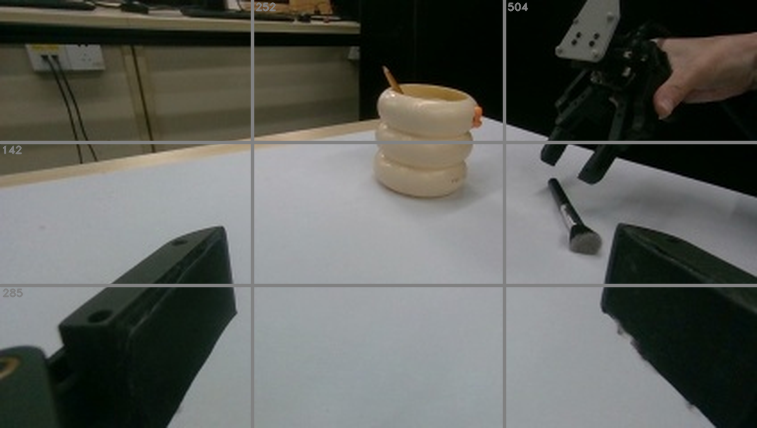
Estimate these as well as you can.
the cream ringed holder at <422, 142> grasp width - 4 inches
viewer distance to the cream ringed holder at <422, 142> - 15 inches
